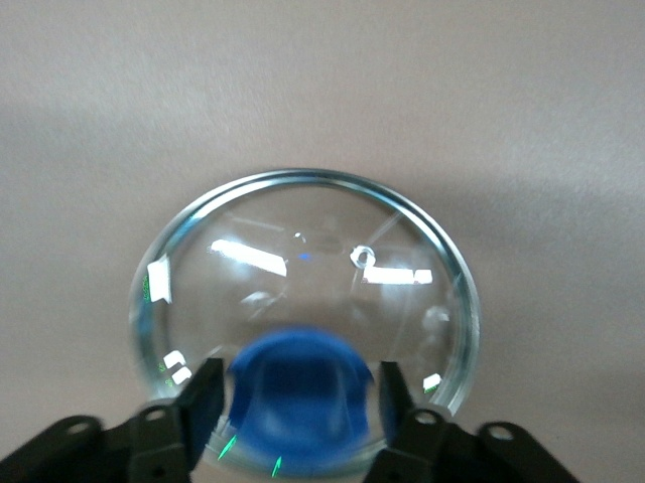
Still short of the lid @ x=302, y=321 after the jaws advance 9.1 cm straight ahead?
Answer:
No
